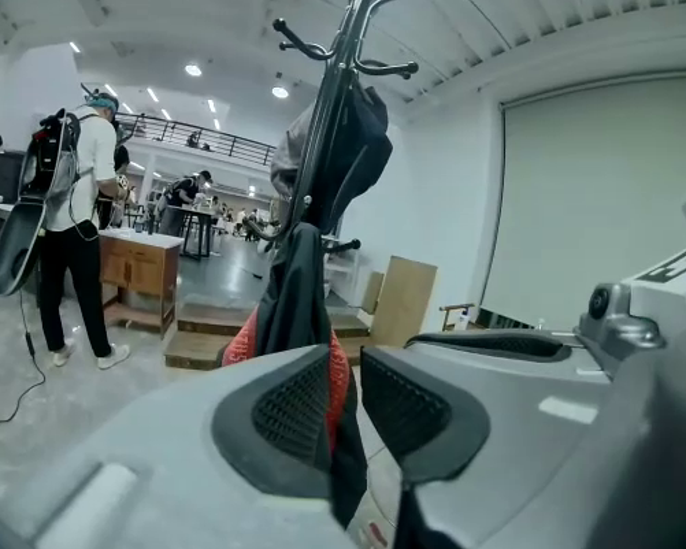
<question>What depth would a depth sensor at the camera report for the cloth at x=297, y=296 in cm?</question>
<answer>Approx. 17 centimeters.</answer>
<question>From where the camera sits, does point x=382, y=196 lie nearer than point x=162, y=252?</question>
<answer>Nope.</answer>
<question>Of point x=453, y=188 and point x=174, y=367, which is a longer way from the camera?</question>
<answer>Point x=453, y=188.</answer>
